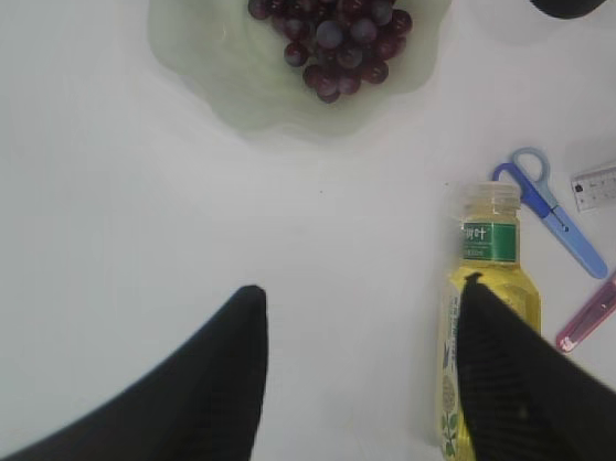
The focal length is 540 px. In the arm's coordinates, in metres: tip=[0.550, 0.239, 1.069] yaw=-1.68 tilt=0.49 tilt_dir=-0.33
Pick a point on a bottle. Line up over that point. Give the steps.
Bottle: at (512, 292)
Going straight down, the gripper lands at: (313, 265)
Gap right in the picture ≈ 0.138 m
Gap up in the picture ≈ -0.016 m
Picture right, in the arm's axes = (cos(yaw), sin(yaw)) = (cos(-1.68), sin(-1.68)) = (-0.109, -0.994)
Picture up, in the arm's axes = (-sin(yaw), cos(yaw)) = (0.994, -0.109)
Move = gap right × picture right + gap up × picture up = 0.138 × (-0.109, -0.994) + (-0.016) × (0.994, -0.109) = (-0.031, -0.135) m
New position = tip + move = (0.550, 0.239) + (-0.031, -0.135) = (0.519, 0.104) m
Length of the move = √((-0.031)² + (-0.135)²) = 0.139 m
Lined up before the move (within 0.02 m)? 0.139 ≥ 0.02, so no
